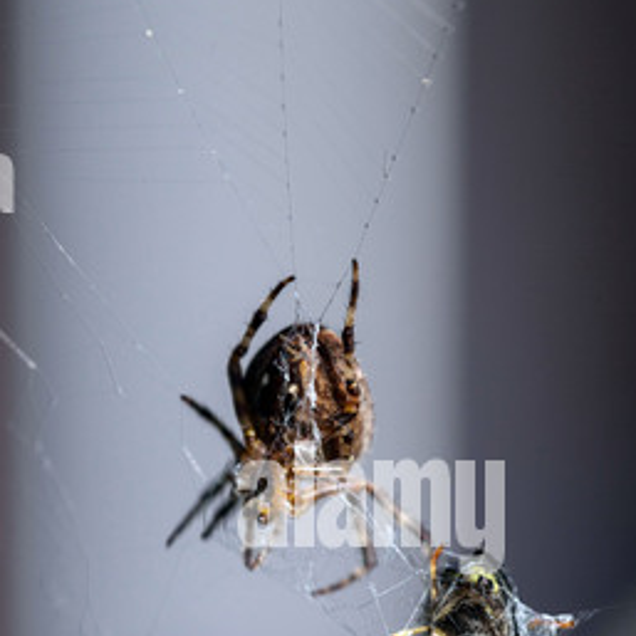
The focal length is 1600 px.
Say whether the garden spider located at column 293, row 431 is located less than 5cm from the camera that shot this.
No.
How long would a straight line from point column 332, row 476 to the garden spider located at column 293, row 431 be?
0.5cm.
Range to point column 332, row 476?
9.4cm.
So how far away from us is point column 246, row 100 in this picture?
9.6cm.
